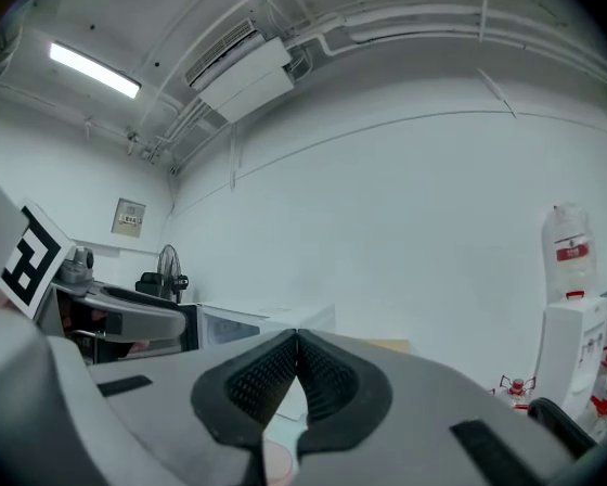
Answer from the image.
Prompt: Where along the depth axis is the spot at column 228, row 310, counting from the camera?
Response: 0.43 m

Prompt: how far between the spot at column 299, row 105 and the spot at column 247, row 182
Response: 0.99 m

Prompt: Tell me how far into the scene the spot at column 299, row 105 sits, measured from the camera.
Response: 1.42 m

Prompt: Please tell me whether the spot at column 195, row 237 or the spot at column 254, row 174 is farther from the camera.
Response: the spot at column 195, row 237

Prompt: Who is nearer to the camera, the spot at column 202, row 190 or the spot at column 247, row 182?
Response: the spot at column 247, row 182

